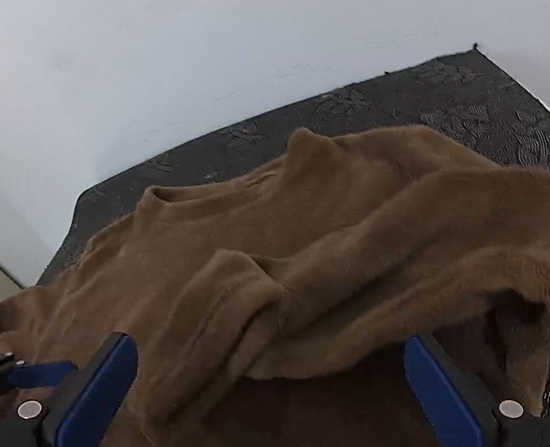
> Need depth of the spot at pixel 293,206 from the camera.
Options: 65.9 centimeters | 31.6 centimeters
31.6 centimeters
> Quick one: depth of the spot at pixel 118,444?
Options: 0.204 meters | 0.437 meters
0.204 meters
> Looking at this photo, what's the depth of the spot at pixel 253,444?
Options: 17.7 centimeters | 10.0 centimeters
17.7 centimeters
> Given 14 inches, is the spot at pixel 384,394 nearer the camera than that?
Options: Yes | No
Yes
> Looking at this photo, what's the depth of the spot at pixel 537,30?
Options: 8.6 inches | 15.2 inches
15.2 inches
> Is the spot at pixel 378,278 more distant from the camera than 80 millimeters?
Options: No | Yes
Yes
